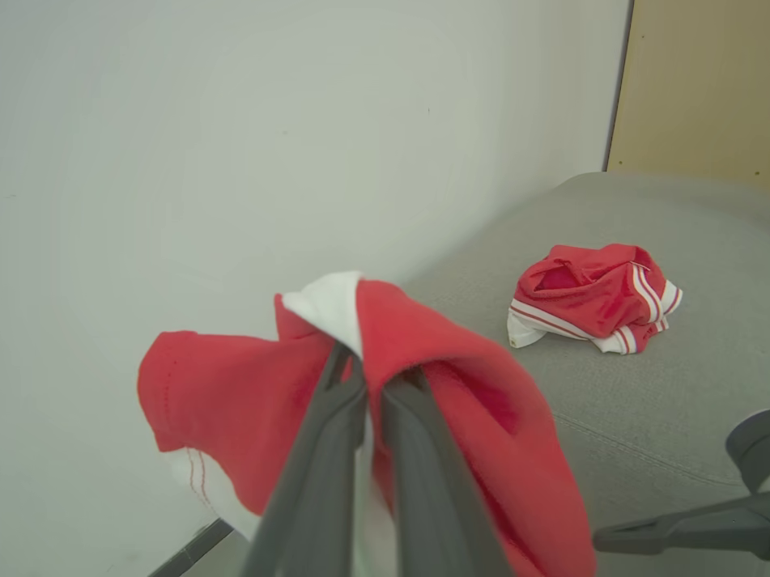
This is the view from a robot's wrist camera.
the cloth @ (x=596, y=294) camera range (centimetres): 42.9
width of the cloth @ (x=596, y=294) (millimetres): 103
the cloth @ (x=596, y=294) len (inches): 7.3
